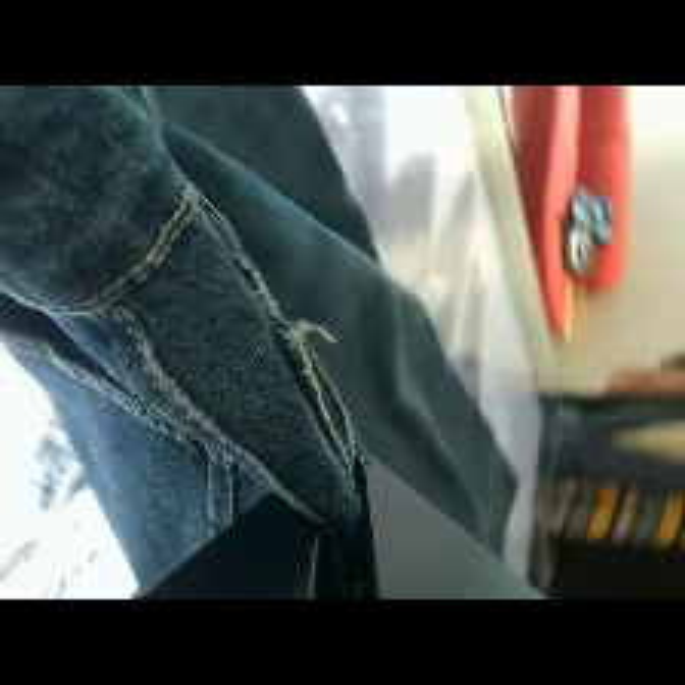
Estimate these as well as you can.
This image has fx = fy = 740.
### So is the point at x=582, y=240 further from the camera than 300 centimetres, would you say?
yes

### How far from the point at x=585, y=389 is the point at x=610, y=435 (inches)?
Approximately 9.1 inches.

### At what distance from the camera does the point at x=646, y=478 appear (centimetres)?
Around 150.9 centimetres.

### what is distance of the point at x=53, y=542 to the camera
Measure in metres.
I'd estimate 0.340 metres.

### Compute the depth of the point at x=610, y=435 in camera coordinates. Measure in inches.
About 63.3 inches.

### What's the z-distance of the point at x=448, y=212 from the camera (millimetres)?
About 907 millimetres.

